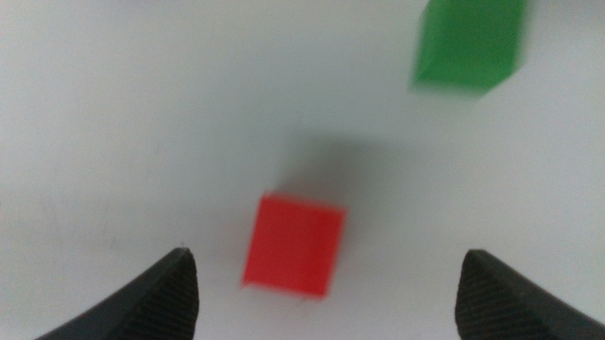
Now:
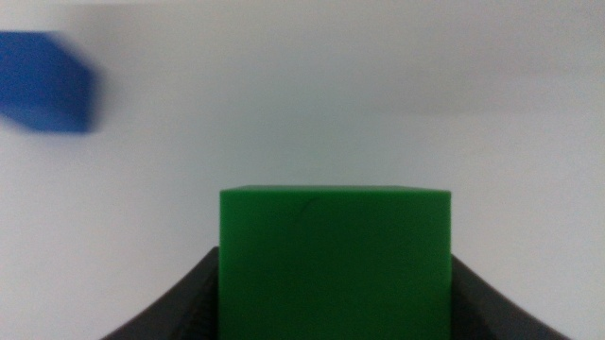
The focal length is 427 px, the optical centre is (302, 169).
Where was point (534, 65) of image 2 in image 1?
out of view
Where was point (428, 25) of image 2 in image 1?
out of view
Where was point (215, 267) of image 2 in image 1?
on the gripper
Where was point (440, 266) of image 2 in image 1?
on the gripper
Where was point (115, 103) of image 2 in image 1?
out of view
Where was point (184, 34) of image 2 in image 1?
out of view
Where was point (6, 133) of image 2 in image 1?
out of view
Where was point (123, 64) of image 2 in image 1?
out of view
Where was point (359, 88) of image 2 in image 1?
out of view
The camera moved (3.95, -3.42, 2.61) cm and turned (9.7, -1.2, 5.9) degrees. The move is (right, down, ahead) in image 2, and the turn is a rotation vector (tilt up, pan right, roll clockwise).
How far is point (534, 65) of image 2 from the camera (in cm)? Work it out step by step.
Match in image 1: out of view, so can't triangulate
Estimated depth: about 29.0 cm
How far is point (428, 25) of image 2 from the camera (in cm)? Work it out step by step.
Match in image 1: out of view, so can't triangulate
Estimated depth: about 29.7 cm
